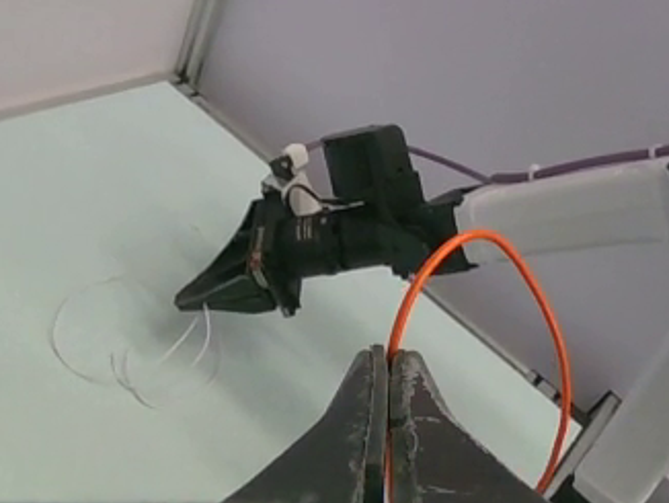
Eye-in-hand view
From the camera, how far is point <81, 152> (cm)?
approx. 93.2 cm
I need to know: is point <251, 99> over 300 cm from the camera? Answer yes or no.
no
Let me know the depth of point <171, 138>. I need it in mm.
approx. 1018 mm
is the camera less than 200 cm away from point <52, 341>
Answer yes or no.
yes
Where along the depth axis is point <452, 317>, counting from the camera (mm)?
approx. 1008 mm
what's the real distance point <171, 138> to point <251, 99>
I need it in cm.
approx. 16.4 cm
